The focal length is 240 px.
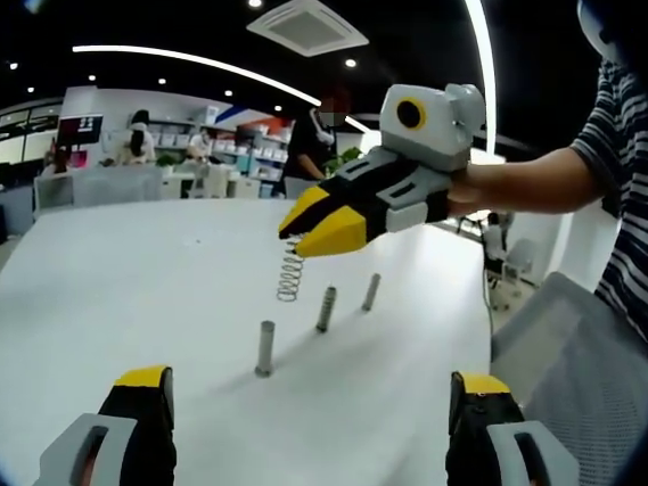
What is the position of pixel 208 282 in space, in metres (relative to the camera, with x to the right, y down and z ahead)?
(-0.175, 0.059, 0.335)

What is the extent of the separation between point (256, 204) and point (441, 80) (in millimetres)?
3404

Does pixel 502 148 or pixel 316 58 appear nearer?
pixel 316 58

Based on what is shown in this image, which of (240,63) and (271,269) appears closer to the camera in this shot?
(271,269)

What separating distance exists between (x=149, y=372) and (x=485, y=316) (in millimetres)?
526

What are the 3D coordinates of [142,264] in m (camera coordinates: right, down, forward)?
(-0.313, 0.031, 0.331)

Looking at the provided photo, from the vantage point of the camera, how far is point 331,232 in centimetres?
15.3

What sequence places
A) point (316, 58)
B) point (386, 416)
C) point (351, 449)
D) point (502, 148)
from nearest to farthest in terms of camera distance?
point (351, 449)
point (386, 416)
point (316, 58)
point (502, 148)

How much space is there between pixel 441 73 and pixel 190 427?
3.913m

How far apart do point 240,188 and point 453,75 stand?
11.145ft

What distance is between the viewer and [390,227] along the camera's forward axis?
0.537 ft

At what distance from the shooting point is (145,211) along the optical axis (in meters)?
0.687

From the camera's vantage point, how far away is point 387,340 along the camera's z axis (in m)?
0.283

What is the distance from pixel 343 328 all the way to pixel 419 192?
0.201m

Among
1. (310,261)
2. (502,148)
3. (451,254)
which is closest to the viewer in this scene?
(310,261)

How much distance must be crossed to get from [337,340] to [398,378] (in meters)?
0.085

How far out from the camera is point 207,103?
158.63 inches

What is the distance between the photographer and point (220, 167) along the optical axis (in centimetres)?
254.0

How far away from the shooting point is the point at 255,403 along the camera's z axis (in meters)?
0.159

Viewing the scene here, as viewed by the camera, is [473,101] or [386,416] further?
[386,416]

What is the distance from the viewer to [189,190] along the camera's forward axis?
2.490 meters

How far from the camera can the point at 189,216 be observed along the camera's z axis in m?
0.702

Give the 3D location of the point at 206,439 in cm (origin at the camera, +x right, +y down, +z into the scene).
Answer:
(-8.3, 13.8, 11.2)
